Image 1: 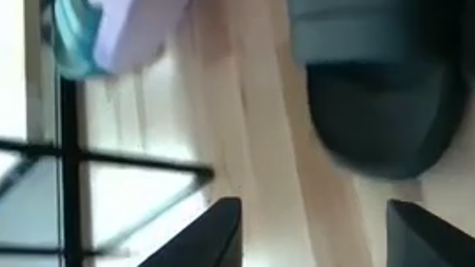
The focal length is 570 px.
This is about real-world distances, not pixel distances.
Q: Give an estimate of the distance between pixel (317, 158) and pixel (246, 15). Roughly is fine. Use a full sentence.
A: The direct distance between pixel (317, 158) and pixel (246, 15) works out to 14 centimetres.
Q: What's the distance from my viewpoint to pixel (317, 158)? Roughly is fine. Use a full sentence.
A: In camera coordinates, pixel (317, 158) has a depth of 38 centimetres.
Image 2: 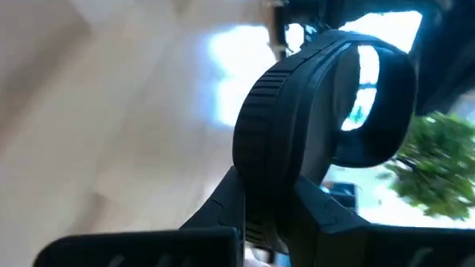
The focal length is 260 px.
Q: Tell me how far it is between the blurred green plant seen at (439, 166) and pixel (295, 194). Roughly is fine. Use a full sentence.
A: The estimated distance from pixel (295, 194) to the blurred green plant seen at (439, 166) is 58 centimetres.
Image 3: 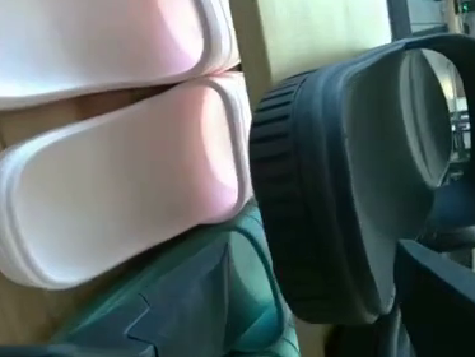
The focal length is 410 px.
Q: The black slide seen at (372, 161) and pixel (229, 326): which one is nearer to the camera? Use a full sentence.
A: Comparing how far the black slide seen at (372, 161) and pixel (229, 326) are from the camera, the nearer is the black slide seen at (372, 161).
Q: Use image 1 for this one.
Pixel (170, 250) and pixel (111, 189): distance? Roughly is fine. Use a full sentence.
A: The distance of pixel (170, 250) from pixel (111, 189) is about 52 centimetres.
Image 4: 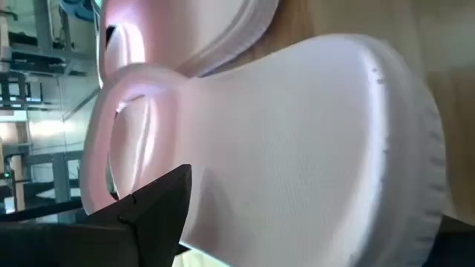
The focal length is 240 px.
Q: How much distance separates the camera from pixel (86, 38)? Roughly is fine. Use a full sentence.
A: By my estimate, pixel (86, 38) is 274 centimetres from the camera.
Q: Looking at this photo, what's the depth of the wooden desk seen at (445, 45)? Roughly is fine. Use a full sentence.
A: Seen from the camera, the wooden desk seen at (445, 45) lies at a depth of 10 centimetres.
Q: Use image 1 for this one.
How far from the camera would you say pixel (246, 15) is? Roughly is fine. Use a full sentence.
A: By my estimate, pixel (246, 15) is 46 centimetres from the camera.
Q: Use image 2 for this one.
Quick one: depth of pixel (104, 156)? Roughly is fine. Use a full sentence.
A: The camera sees pixel (104, 156) at a depth of 13 centimetres.
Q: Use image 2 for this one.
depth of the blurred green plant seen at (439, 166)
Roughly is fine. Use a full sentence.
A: From where the picture was taken, the blurred green plant seen at (439, 166) is about 51 centimetres away.
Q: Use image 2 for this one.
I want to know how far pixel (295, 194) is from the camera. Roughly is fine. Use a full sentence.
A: Pixel (295, 194) is at a depth of 8 centimetres.
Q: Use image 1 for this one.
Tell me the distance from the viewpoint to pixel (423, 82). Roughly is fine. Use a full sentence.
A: The depth of pixel (423, 82) is 29 centimetres.
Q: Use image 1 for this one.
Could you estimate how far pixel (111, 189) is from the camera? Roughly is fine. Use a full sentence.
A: The camera is separated from pixel (111, 189) by 59 centimetres.
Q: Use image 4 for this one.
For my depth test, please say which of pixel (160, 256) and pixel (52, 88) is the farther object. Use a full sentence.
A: Of the two, pixel (160, 256) and pixel (52, 88), the farther is pixel (52, 88).
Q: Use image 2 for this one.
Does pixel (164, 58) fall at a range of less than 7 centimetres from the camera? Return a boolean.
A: false
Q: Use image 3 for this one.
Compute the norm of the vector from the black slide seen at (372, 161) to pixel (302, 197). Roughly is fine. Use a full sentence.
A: The straight-line distance between the black slide seen at (372, 161) and pixel (302, 197) is 6 centimetres.
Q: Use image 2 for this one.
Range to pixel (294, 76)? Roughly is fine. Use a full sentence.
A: Pixel (294, 76) is at a depth of 10 centimetres.
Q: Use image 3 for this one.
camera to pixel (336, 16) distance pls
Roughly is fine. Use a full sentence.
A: From where the picture was taken, pixel (336, 16) is about 20 centimetres away.
